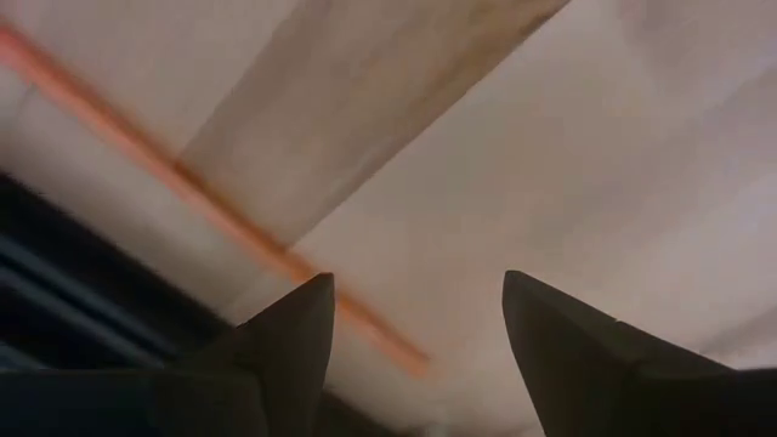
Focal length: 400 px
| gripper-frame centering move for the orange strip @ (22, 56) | Left: 4.4 inches; up: 2.4 inches |
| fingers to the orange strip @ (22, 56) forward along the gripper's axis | 0.9 inches |
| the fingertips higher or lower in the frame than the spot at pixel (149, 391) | Higher |
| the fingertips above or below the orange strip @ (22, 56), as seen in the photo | Below |
